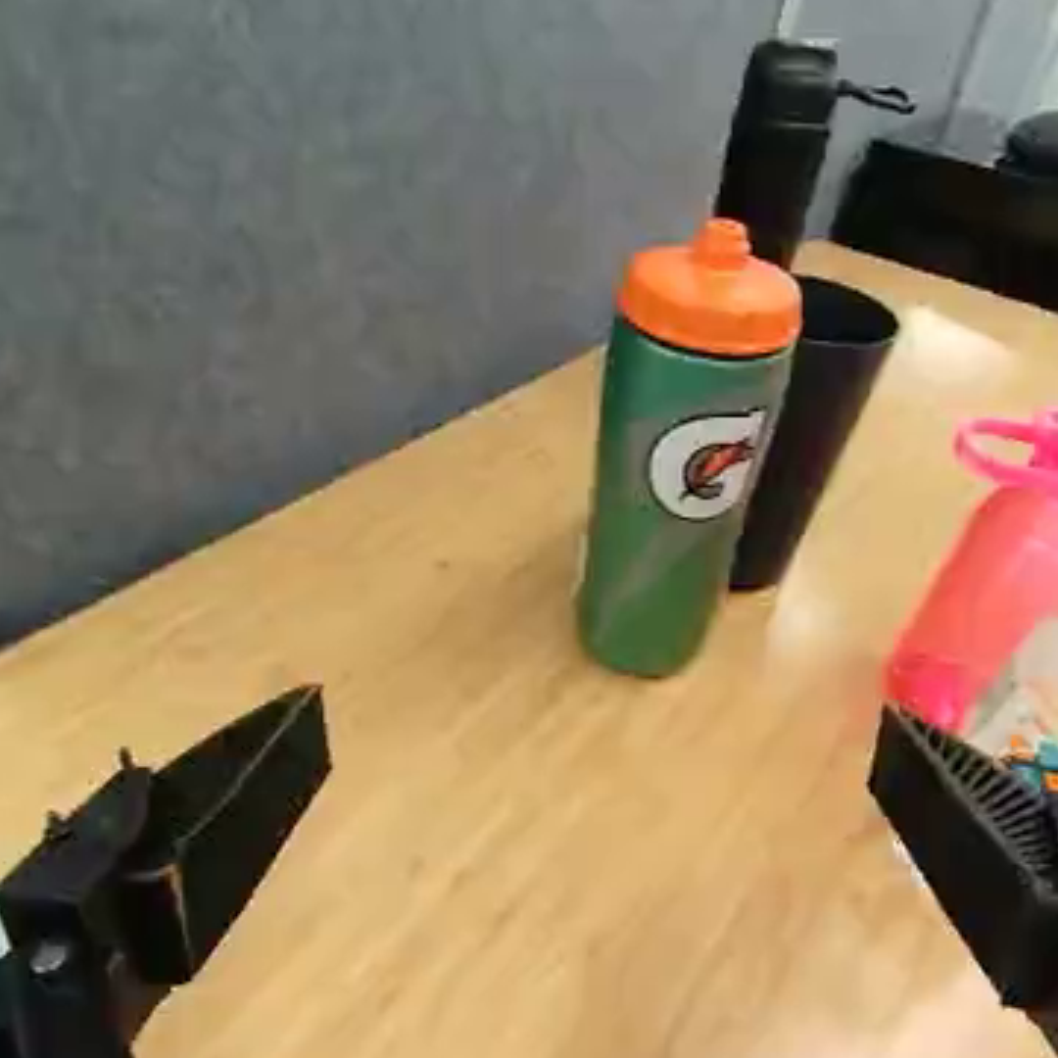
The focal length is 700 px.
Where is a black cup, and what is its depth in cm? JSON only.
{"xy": [815, 418], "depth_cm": 35.1}
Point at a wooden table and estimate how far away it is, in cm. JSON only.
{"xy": [424, 856], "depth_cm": 29.7}
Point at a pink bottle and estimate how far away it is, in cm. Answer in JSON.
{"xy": [1033, 553], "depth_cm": 29.7}
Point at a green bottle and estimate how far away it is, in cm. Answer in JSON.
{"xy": [662, 483], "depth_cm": 29.3}
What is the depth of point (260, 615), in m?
0.386
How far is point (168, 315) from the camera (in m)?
0.364
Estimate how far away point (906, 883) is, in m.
0.309
